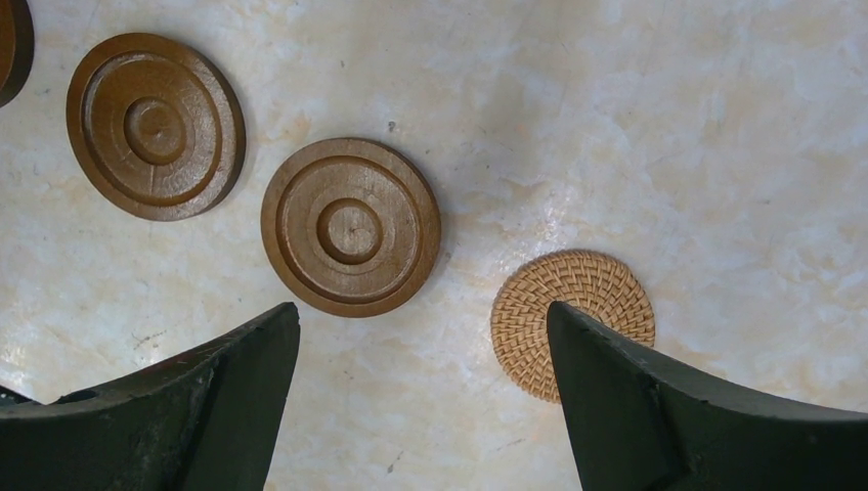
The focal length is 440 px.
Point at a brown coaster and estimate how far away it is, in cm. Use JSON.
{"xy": [155, 120], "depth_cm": 26.6}
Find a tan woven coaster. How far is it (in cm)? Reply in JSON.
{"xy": [582, 278], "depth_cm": 26.4}
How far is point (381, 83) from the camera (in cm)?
25.2
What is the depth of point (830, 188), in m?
0.24
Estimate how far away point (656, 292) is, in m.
0.26
